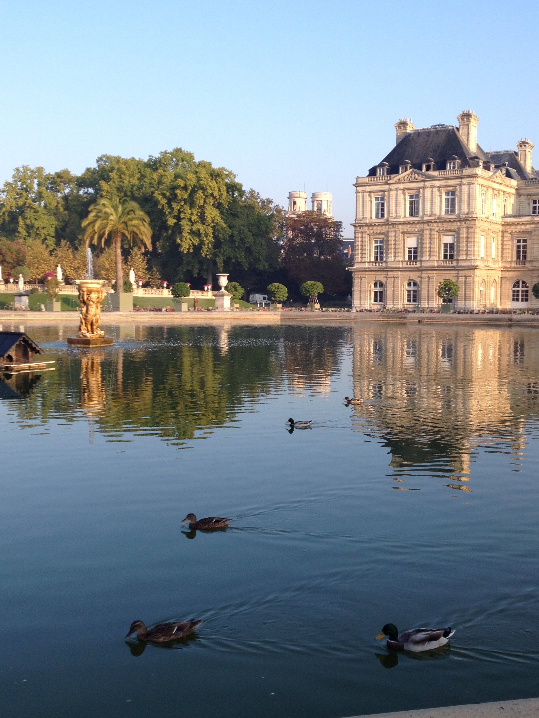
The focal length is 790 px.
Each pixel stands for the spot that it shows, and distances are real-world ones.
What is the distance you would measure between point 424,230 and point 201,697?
71.0 m

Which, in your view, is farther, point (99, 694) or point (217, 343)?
point (217, 343)

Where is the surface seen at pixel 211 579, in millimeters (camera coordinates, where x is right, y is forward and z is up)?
(-584, 8041, -2233)

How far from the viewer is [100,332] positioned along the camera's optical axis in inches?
1417

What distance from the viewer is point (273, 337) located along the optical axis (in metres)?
43.8

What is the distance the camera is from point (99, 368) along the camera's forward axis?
26211 millimetres

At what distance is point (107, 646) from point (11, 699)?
969 millimetres

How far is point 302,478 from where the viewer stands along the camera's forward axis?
1178 centimetres

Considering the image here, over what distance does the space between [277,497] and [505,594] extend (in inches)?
151

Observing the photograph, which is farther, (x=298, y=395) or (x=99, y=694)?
(x=298, y=395)

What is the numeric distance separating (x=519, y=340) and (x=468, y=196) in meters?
32.3

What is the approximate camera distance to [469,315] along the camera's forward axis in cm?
6055

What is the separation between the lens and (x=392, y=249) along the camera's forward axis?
2985 inches

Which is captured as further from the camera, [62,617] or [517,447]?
[517,447]

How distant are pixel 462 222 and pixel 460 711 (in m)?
70.1

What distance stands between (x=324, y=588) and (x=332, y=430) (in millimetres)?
8069

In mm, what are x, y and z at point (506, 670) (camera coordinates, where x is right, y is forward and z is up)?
(1855, 6263, -2440)

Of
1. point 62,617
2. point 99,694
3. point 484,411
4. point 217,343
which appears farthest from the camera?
point 217,343

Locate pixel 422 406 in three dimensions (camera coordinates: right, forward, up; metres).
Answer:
(3.53, 18.39, -1.09)

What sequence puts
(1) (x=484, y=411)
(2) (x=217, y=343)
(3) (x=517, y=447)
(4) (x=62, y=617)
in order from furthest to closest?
(2) (x=217, y=343) > (1) (x=484, y=411) > (3) (x=517, y=447) > (4) (x=62, y=617)

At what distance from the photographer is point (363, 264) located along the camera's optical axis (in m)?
77.7

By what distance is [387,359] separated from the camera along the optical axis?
29.8m

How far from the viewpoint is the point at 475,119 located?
241ft
